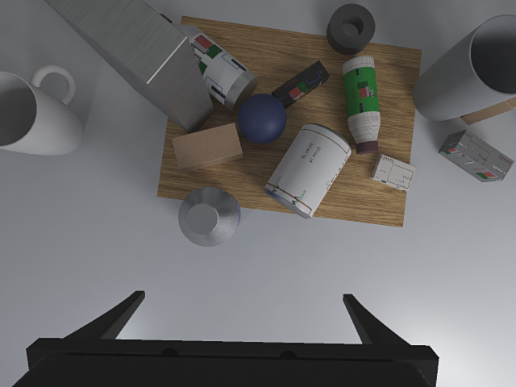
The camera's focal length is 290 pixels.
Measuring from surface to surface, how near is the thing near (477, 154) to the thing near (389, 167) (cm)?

4.4

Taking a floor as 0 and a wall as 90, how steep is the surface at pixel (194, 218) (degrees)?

0

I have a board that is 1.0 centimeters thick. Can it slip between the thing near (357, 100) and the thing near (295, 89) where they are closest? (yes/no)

yes

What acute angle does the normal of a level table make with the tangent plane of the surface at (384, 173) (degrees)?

90

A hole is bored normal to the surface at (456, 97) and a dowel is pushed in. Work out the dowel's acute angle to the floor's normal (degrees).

89

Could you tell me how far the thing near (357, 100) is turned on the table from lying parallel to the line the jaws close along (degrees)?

84

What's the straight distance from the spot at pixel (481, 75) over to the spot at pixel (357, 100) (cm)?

18.0

